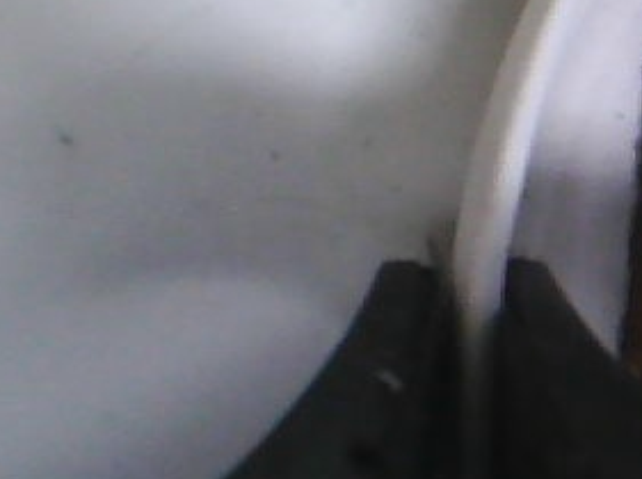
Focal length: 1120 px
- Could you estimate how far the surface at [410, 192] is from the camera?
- 0.144m
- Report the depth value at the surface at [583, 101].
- 0.145m
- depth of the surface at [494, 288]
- 0.115m
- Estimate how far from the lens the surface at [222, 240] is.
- 0.131m
